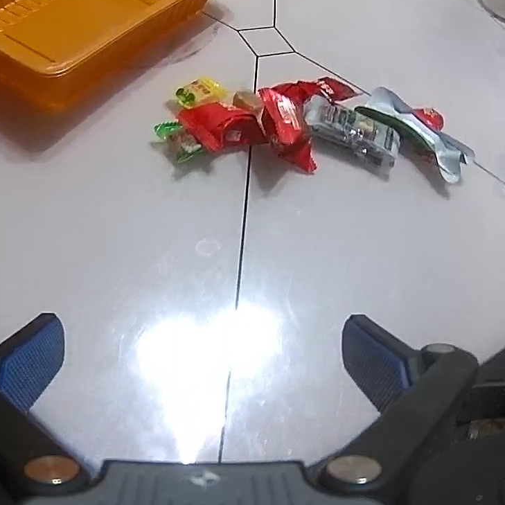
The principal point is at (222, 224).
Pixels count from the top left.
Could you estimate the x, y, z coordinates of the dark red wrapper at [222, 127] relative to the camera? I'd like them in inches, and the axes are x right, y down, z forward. (0.5, -2.0, 15.0)
